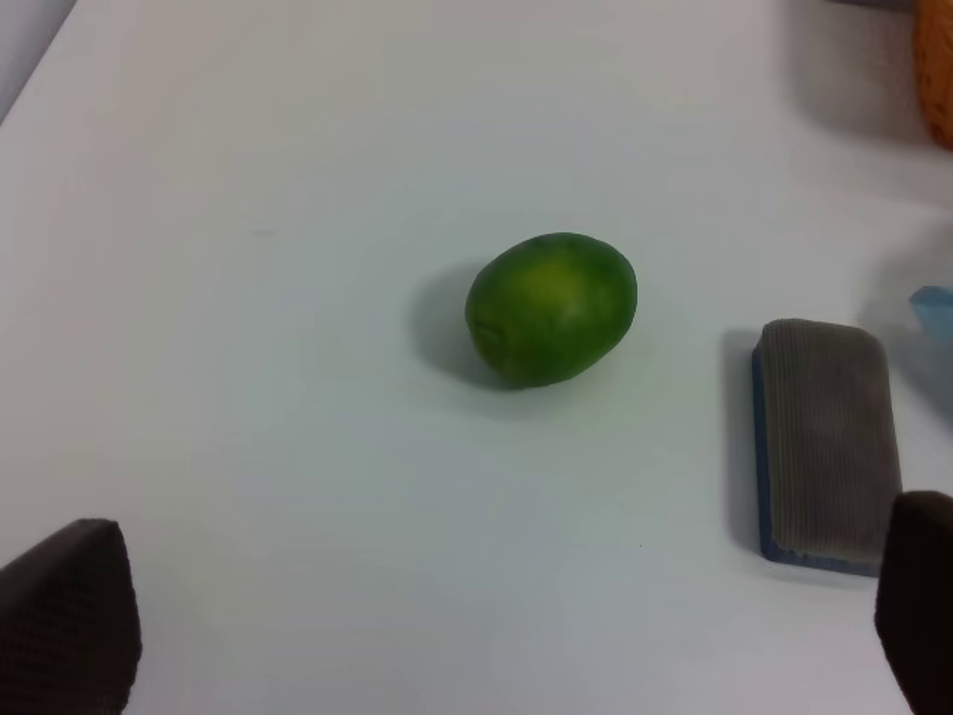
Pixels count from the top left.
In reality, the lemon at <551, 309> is 5.6 centimeters wide.
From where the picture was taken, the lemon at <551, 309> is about 28.1 centimeters away.
